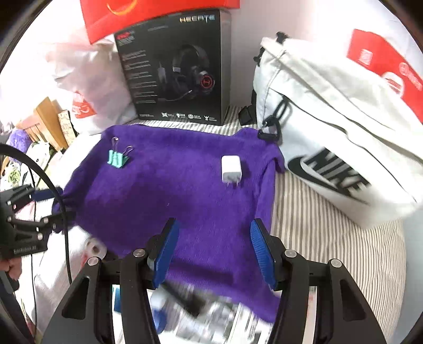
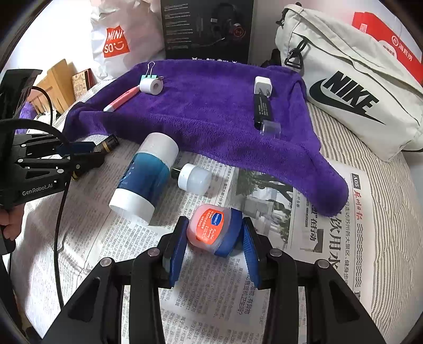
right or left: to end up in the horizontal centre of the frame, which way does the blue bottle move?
right
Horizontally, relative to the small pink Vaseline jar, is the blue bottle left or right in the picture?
left
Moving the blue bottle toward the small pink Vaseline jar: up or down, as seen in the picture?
down
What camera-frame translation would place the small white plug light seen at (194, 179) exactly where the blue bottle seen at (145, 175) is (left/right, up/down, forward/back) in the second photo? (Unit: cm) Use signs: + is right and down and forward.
-3.8, -0.3, -0.9
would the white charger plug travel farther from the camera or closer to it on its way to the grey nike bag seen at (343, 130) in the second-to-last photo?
closer
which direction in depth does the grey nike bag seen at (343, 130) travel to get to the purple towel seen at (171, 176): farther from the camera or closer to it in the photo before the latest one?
farther
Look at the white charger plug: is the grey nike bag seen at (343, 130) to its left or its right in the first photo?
right
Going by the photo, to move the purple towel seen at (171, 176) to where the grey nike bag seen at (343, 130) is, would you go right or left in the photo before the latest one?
right
